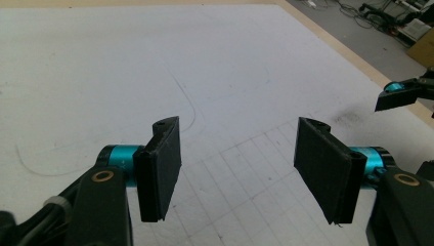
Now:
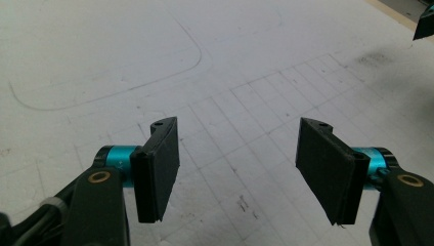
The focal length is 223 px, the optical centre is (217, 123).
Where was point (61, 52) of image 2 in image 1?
[66, 112]
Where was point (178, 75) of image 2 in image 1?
hidden
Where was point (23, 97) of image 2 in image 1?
[28, 162]
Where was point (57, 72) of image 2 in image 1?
[61, 134]
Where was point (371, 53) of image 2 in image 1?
[345, 112]
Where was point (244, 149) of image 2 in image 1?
[229, 215]
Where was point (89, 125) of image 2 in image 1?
hidden
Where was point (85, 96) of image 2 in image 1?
[87, 161]
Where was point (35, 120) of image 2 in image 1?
[39, 187]
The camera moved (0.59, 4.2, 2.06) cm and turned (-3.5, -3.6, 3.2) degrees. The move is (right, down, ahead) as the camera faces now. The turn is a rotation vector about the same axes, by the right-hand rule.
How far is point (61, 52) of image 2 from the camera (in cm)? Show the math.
In image 1: (66, 112)
Lens distortion: small
Corrected for the turn = (66, 112) rotated by (3.5, 3.6, -3.2) degrees = (84, 107)
Disparity in y = 107 - 52 = 55 px
Pixels from centre = 107 - 123 = -16 px
Depth = (focal length * move down - pixels from centre * move ahead) / disparity = (223 * 4.2 - (-16) * 2.06) / 55 = (936.6 - (-32.96)) / 55 = 969.56 / 55 = 17.6 cm
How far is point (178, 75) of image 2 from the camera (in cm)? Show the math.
In image 1: hidden, so can't triangulate
Depth ~ 18.5 cm
